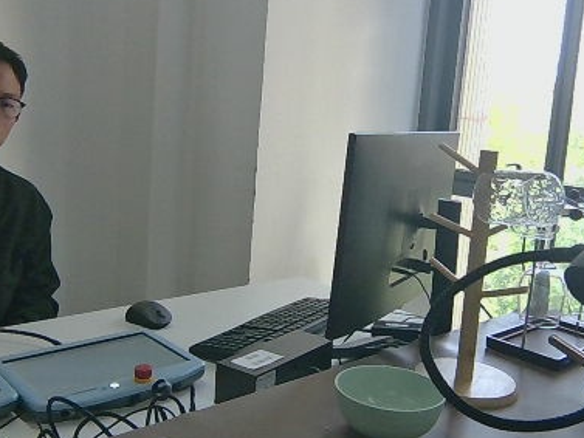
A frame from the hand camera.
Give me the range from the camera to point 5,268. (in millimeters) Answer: Around 1676 mm.
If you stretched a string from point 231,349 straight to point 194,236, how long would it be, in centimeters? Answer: Around 154.5 cm.
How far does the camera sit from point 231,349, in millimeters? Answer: Around 1334 mm.
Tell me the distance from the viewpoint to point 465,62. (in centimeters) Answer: Around 329.2 cm.
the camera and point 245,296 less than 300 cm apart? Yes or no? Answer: Yes.
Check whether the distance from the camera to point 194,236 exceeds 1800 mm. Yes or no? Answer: Yes.
